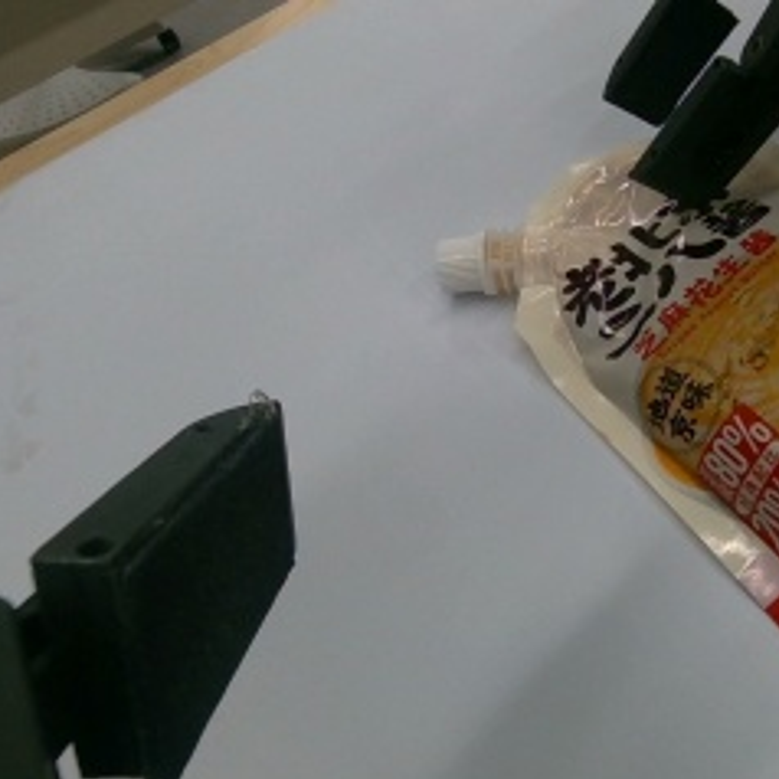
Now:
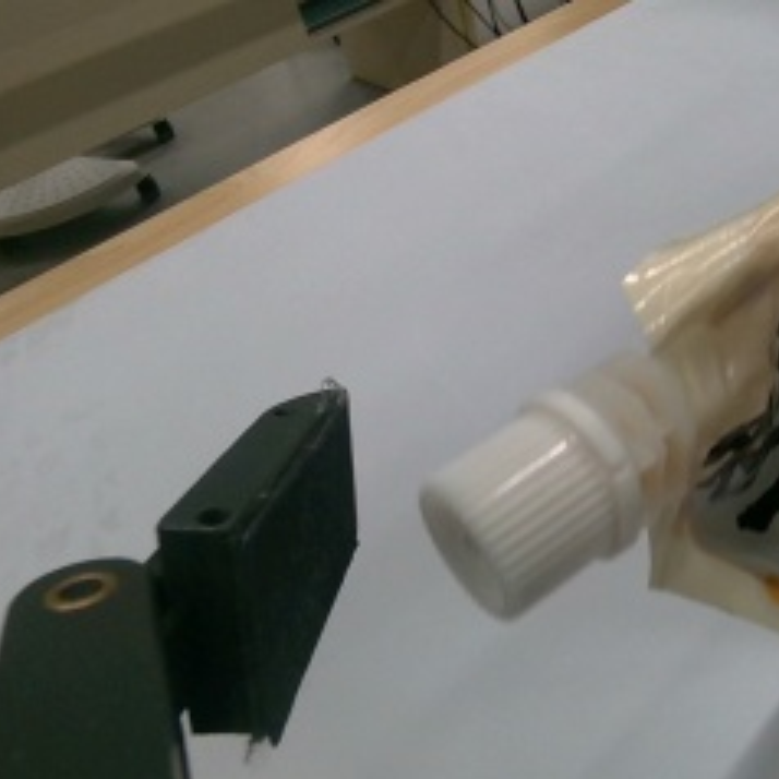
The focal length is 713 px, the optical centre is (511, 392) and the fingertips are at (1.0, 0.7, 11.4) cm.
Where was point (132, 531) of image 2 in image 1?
[49, 414]
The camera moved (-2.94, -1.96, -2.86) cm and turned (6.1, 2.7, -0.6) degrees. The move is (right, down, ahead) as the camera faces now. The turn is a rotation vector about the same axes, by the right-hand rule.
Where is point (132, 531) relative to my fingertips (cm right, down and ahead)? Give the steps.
Same point in image 1: (49, 414)
Lens distortion: small
Without the rotation = (49, 414) rotated by (-6.1, -2.7, 0.6) degrees = (-5, 487)
Disparity in x = -5 − 132 = -137 px
Pixels from centre = -5 − 511 = -516 px
Depth = (focal length × move right − pixels from centre × move ahead) ÷ disparity = (713 × (-2.94) − (-516) × (-2.86)) ÷ (-137) = (-2096.22 − 1475.76) ÷ (-137) = -3571.98 ÷ (-137) = 26.1 cm
Right of the camera = (x − centre x) × depth ÷ focal length = (132 − 511) × 26.1 ÷ 713 = -13.9 cm
Down from the camera = (y − centre y) × depth ÷ focal length = (531 − 392) × 26.1 ÷ 713 = 5.1 cm
From the fingertips = (right, down, depth) − fingertips = (-13.9, 5.1, 26.1) − (1.0, 0.7, 11.4) = (-14.9, 4.4, 14.7) cm
If I closed now, would that point be between the fingertips? no
